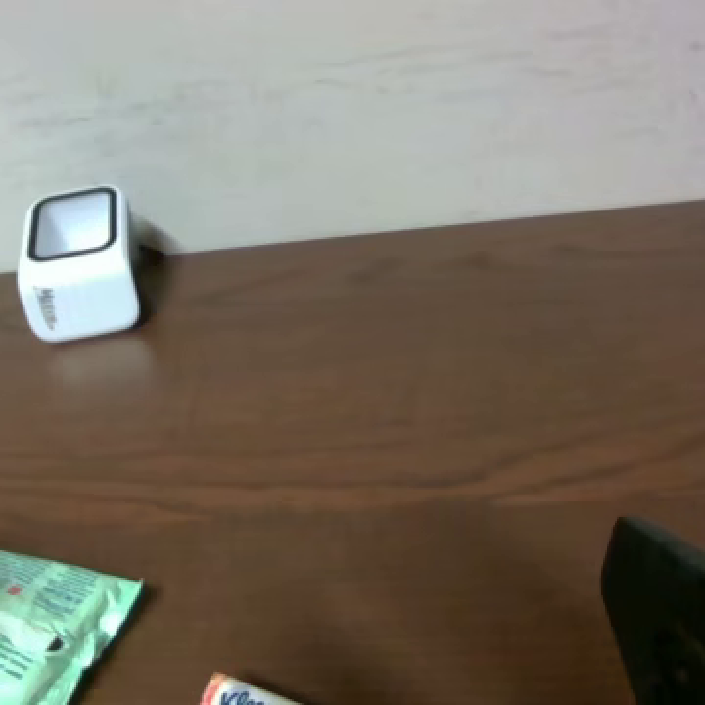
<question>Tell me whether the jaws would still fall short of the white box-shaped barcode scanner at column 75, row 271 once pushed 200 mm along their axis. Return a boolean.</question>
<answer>true</answer>
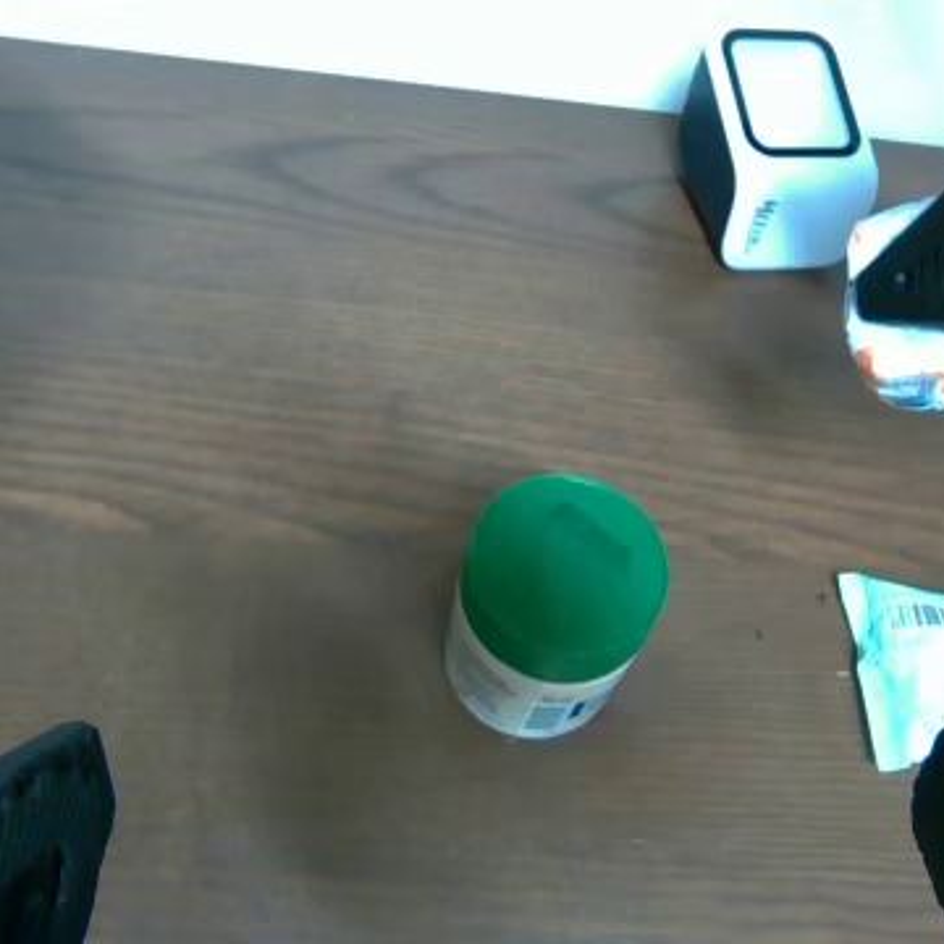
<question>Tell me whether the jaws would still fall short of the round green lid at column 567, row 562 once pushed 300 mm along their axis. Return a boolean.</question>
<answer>false</answer>
